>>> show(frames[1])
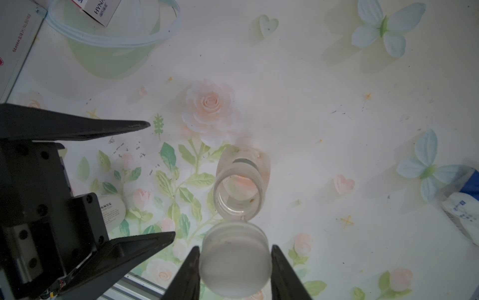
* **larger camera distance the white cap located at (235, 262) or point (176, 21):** point (176, 21)
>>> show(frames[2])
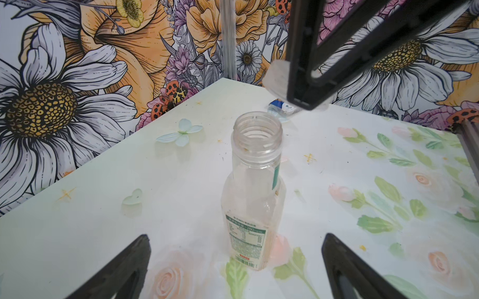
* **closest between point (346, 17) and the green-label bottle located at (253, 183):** point (346, 17)
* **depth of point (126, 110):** 44.1 centimetres
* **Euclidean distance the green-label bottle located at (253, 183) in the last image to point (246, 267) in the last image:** 15.9 centimetres
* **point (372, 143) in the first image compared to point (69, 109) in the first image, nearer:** point (372, 143) in the first image
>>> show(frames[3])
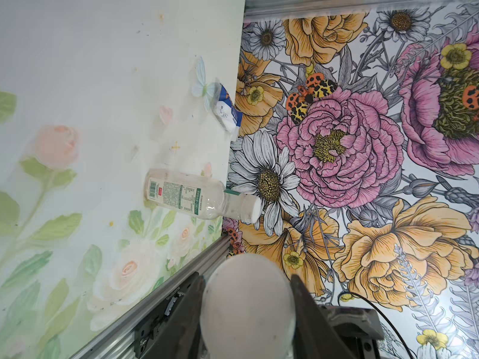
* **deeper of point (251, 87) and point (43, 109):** point (251, 87)
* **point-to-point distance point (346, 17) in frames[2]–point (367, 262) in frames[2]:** 28.5 centimetres
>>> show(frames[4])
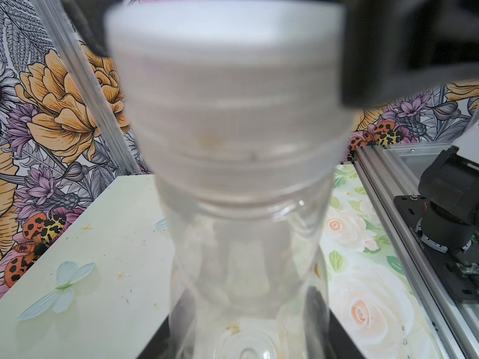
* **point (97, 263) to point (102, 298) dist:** 8.5 centimetres
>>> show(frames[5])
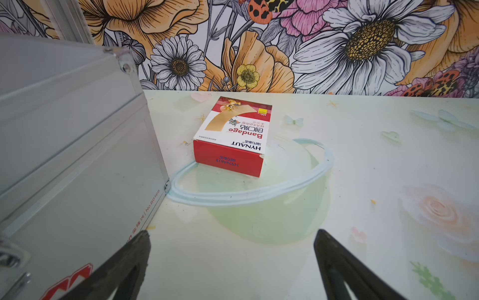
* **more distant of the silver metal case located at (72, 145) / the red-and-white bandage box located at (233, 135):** the red-and-white bandage box
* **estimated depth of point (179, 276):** 16.1 centimetres
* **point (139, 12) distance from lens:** 33.1 centimetres
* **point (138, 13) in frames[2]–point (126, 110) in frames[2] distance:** 21.1 centimetres
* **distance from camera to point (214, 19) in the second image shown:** 59.5 centimetres
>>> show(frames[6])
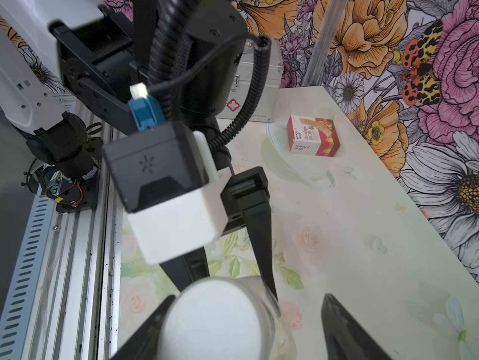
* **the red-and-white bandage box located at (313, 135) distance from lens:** 55.9 centimetres
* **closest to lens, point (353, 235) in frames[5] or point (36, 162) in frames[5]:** point (36, 162) in frames[5]
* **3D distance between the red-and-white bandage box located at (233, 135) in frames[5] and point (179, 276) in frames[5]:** 16.4 centimetres
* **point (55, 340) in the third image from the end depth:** 34.8 centimetres
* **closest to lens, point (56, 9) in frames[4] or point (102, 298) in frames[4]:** point (102, 298) in frames[4]
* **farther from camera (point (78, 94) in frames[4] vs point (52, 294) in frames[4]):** point (78, 94) in frames[4]
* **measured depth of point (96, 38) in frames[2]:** 34.0 centimetres
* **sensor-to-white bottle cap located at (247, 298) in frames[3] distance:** 8.5 centimetres
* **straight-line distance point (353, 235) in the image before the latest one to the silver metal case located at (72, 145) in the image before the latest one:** 27.3 centimetres
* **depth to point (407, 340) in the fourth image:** 26.1 centimetres
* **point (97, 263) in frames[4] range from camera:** 45.1 centimetres
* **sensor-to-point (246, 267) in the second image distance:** 24.4 centimetres
